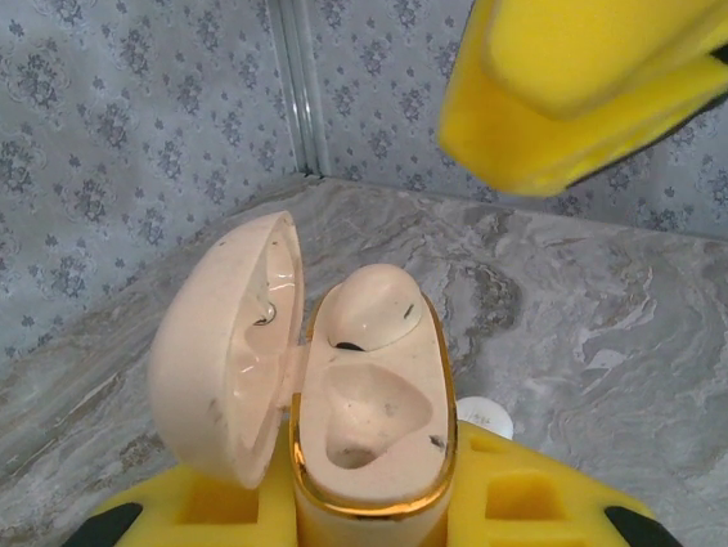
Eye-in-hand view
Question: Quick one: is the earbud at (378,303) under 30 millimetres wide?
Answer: yes

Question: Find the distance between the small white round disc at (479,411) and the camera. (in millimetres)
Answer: 365 millimetres from the camera.

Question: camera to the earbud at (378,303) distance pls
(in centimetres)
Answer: Maybe 8.2 centimetres.

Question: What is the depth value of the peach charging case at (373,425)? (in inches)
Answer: 2.8 inches.

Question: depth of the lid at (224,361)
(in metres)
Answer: Maybe 0.055 metres.

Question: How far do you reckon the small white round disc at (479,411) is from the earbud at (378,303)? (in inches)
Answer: Around 12.3 inches.

